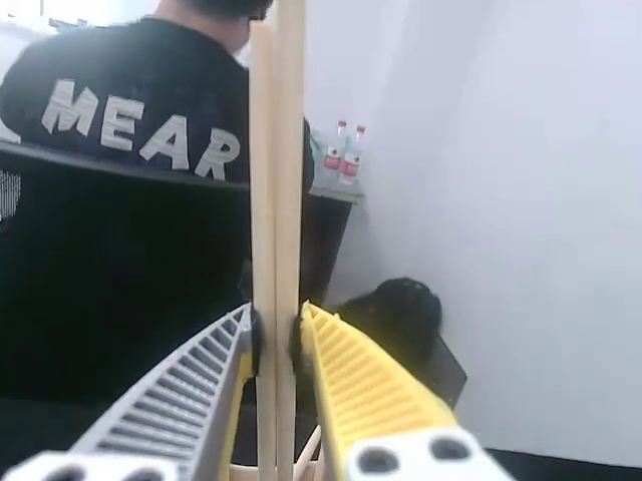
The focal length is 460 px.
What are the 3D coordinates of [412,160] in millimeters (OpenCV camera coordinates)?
(272, -195, 1206)

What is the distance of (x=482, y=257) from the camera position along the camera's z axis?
96.4 cm

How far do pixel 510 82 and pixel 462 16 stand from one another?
24.9 centimetres

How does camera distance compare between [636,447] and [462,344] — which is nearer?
[636,447]

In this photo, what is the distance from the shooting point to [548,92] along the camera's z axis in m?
0.820

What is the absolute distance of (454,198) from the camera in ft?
3.445

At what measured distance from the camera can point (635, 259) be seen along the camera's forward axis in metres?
0.665

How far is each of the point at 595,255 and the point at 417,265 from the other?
481mm

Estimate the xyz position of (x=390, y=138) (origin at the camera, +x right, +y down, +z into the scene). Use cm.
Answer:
(23.1, -27.4, 130.3)

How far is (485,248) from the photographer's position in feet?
3.143

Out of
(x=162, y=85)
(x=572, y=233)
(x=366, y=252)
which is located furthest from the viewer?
(x=366, y=252)

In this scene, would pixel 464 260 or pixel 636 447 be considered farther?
pixel 464 260

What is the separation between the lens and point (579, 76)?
760 mm

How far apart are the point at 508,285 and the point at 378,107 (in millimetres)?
698

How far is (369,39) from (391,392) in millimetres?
1433

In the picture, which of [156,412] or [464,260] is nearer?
[156,412]

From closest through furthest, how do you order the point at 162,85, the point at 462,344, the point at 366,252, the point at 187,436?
1. the point at 187,436
2. the point at 162,85
3. the point at 462,344
4. the point at 366,252

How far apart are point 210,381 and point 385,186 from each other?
4.123ft

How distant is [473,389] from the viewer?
966 mm

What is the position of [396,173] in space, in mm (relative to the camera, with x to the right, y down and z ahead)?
(242, -169, 1270)

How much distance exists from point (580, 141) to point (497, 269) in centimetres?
28.8

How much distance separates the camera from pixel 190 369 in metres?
0.097

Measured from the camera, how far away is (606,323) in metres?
0.706
